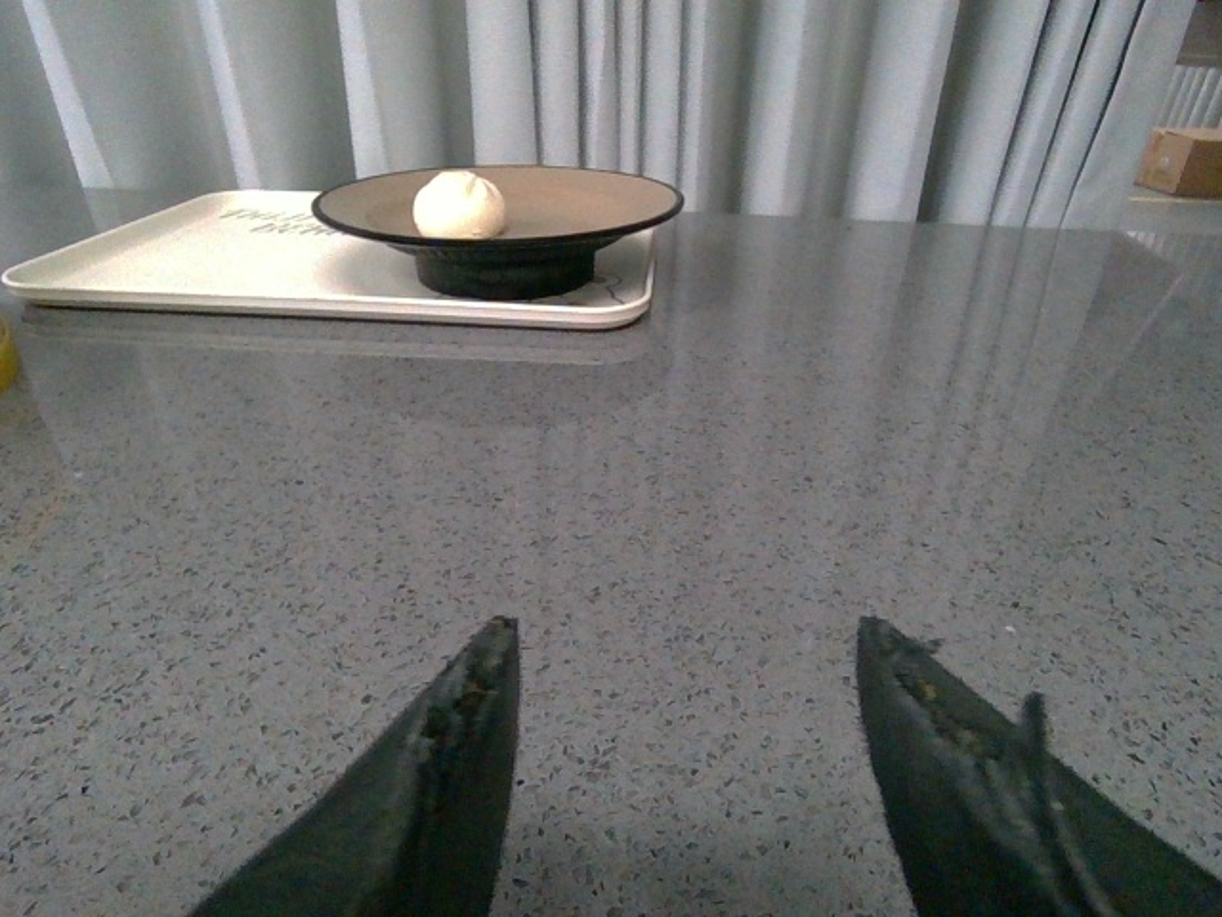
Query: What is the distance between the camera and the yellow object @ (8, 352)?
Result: The depth is 350 mm.
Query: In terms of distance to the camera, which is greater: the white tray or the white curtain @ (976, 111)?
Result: The white curtain, by depth.
